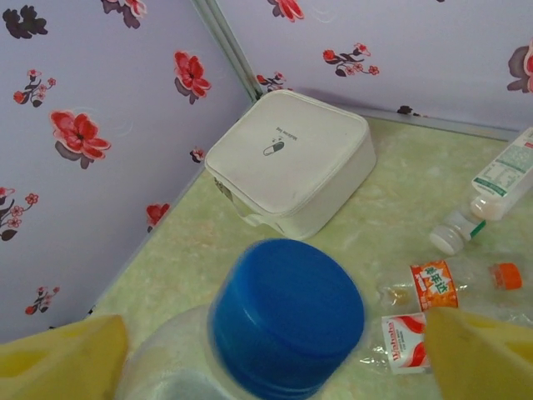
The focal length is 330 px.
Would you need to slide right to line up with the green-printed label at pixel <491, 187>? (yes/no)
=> yes
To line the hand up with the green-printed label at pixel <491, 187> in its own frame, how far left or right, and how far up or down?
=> right 28.0 centimetres; down 8.2 centimetres
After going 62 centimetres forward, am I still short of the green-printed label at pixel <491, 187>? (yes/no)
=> no
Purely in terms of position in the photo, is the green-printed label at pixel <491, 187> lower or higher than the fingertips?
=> higher
